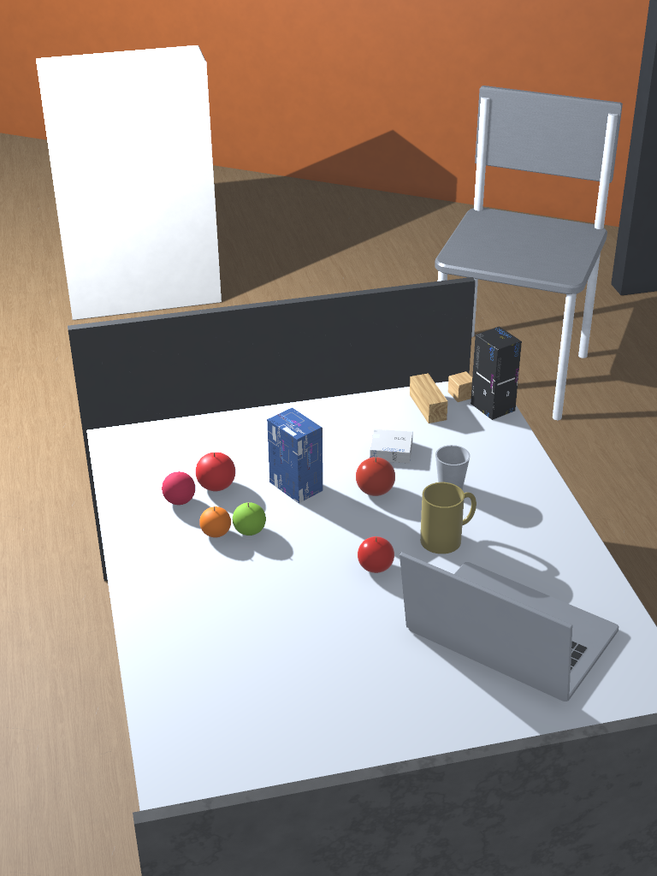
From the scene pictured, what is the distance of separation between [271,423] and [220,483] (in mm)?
162

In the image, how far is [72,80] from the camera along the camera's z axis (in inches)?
154.75

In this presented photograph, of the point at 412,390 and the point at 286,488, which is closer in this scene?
the point at 286,488

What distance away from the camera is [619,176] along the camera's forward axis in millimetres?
4840

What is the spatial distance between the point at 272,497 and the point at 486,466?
1.480 feet

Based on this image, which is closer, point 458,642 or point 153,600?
point 458,642

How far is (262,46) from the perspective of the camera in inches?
199.85

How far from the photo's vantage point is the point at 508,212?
4007 mm

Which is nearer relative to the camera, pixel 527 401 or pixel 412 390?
pixel 412 390

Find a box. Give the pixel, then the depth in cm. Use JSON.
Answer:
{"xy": [392, 445], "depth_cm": 267.9}

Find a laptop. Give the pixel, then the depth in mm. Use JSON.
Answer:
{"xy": [504, 624], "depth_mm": 2086}

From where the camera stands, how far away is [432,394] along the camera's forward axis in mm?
2794

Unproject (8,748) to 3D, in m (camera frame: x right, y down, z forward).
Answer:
(-0.711, 0.690, 2.851)

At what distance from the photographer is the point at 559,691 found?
6.940 ft

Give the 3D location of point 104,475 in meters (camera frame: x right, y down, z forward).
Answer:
(-0.461, 0.077, 2.647)

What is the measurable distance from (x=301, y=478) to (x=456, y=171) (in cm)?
283.1

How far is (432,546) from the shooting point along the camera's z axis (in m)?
2.43

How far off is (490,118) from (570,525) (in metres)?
1.76

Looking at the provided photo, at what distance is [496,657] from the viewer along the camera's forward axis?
215.8 cm
